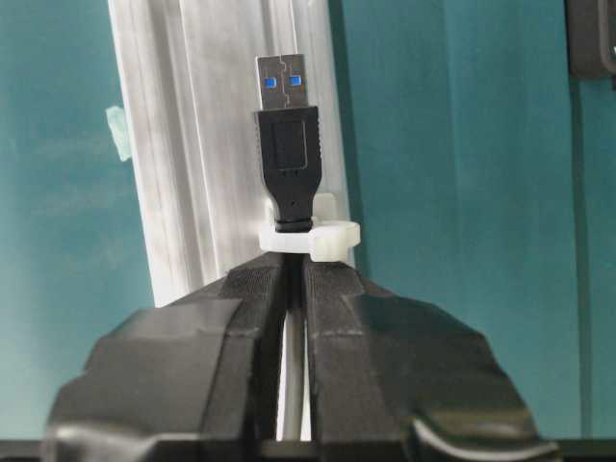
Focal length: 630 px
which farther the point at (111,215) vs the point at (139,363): The point at (111,215).
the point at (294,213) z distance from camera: 0.15 m.
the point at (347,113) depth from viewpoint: 0.21 m.
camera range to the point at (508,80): 0.21 m.
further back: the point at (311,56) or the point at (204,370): The point at (311,56).
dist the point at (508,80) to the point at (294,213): 0.10 m.
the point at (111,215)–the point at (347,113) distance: 0.08 m.
